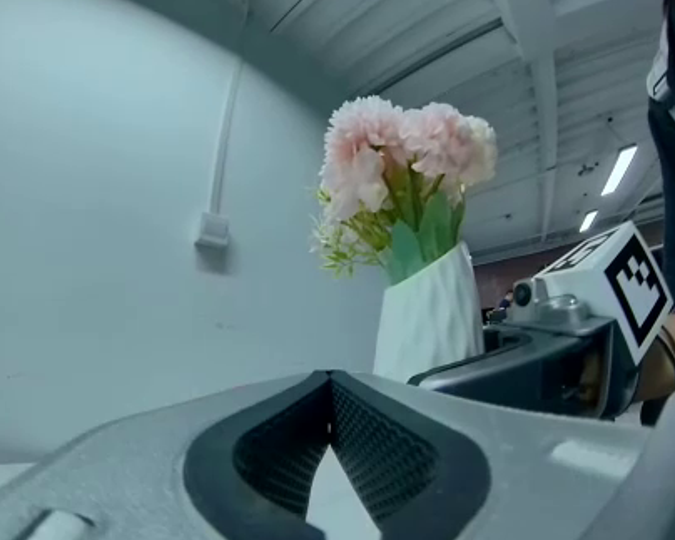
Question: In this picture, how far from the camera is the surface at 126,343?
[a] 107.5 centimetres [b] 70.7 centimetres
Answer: [b] 70.7 centimetres

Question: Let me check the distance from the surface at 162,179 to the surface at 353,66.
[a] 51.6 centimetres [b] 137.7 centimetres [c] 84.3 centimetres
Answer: [b] 137.7 centimetres

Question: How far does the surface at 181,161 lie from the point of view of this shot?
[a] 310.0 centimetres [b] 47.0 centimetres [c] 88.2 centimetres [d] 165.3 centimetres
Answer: [c] 88.2 centimetres

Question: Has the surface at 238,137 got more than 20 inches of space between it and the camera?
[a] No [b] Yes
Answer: [b] Yes

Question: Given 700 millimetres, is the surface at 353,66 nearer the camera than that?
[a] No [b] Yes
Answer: [a] No

